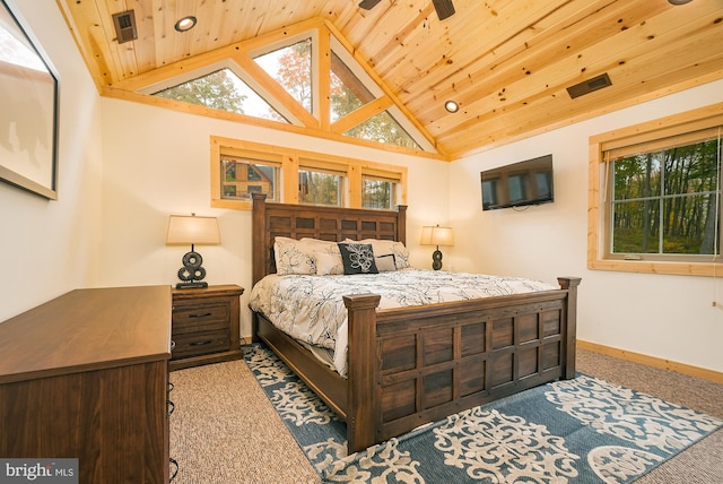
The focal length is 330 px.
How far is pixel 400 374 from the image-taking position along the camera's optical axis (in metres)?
1.85

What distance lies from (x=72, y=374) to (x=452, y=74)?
4.36 meters

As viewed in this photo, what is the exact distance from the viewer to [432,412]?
1960 millimetres

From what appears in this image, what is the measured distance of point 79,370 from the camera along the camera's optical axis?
813 mm

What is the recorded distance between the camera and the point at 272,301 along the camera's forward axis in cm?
295

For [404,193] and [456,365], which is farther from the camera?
[404,193]

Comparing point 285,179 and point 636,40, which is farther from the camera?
point 285,179

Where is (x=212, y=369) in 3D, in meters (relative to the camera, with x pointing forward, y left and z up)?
(2.86, 1.29, -1.11)

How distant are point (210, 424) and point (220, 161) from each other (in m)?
2.68

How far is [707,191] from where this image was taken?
2816mm

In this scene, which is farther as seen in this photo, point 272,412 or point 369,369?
point 272,412

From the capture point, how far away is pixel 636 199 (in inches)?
128

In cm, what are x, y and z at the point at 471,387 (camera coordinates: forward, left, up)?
(215, -72, -95)

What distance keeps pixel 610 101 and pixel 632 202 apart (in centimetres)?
105

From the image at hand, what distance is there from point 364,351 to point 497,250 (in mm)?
3322

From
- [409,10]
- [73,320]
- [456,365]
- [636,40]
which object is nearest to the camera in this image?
[73,320]

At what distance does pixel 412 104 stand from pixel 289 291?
3410 mm

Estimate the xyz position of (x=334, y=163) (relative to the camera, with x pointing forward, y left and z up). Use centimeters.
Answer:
(425, 34, 102)

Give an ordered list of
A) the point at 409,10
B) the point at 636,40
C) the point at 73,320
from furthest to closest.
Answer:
1. the point at 409,10
2. the point at 636,40
3. the point at 73,320

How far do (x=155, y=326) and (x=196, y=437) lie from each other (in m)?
1.03

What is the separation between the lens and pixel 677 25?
2582 millimetres

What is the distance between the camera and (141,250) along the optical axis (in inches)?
126

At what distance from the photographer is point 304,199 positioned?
411cm
